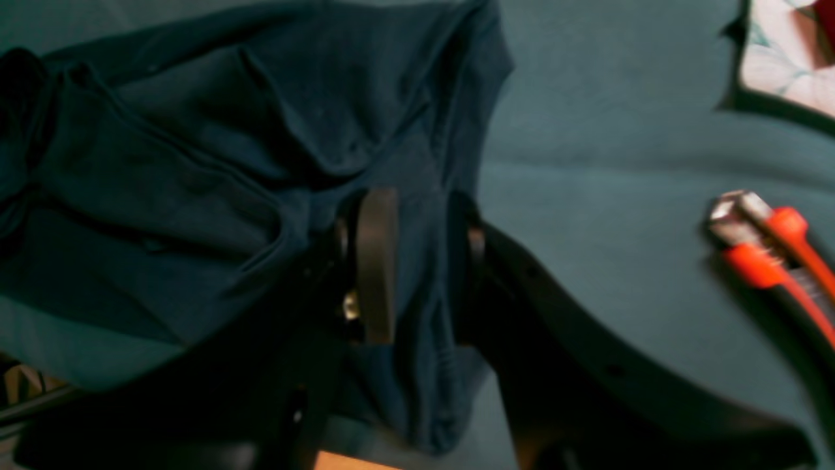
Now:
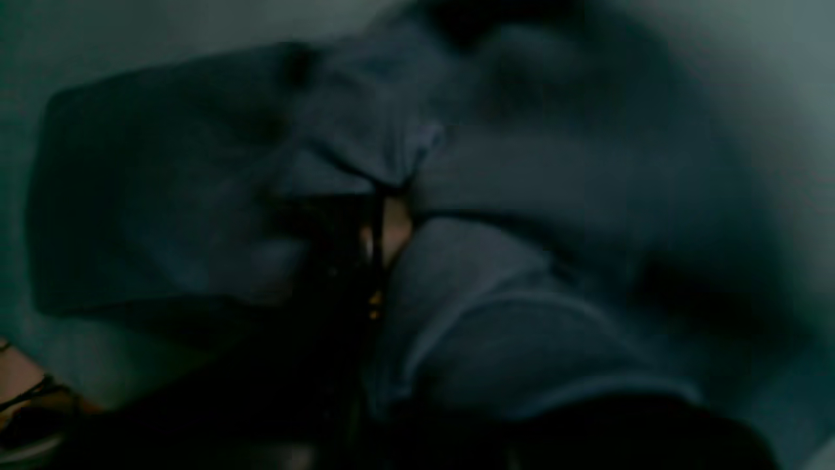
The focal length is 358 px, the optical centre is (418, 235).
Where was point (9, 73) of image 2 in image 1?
out of view
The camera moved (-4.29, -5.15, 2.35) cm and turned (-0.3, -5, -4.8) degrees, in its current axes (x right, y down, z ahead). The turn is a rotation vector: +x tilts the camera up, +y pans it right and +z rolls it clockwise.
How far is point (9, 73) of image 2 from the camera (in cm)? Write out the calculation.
In image 1: out of view, so can't triangulate
Depth ≈ 24.6 cm
